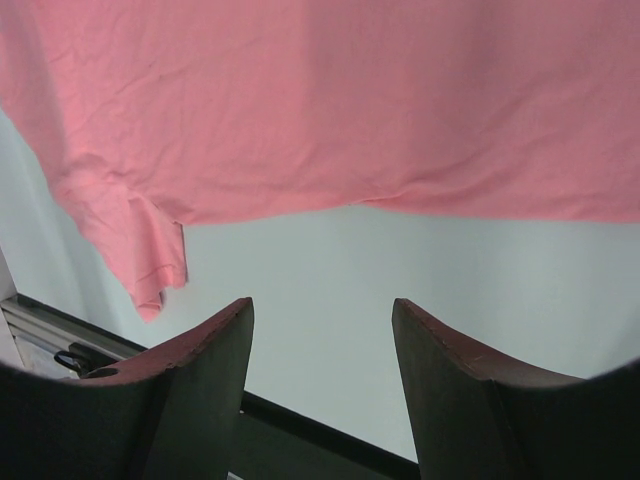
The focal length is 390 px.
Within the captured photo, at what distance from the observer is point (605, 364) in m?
0.24

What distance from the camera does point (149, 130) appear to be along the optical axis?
356 mm

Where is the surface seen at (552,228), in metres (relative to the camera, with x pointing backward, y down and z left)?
(-0.229, -0.009, -0.135)

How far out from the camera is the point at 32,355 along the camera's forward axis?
719mm

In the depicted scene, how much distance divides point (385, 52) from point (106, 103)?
0.924 feet

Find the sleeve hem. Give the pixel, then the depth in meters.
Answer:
(140,250), 0.411 meters

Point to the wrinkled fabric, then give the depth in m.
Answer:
[350,100], 0.259 m

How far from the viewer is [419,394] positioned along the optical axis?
110 mm

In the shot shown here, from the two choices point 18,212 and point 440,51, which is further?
point 18,212

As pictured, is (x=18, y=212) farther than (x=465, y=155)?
Yes

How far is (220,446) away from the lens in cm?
10.7

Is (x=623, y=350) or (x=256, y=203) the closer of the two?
(x=623, y=350)

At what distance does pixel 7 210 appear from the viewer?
55.8 centimetres

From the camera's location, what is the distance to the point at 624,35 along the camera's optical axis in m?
0.18

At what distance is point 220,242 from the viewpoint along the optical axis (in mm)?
369

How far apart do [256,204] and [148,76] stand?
0.15 meters

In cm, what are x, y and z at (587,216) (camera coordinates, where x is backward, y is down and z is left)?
(-21.8, -1.5, -14.8)

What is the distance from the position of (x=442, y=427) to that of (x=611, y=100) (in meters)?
0.19

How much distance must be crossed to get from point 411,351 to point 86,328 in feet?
1.97
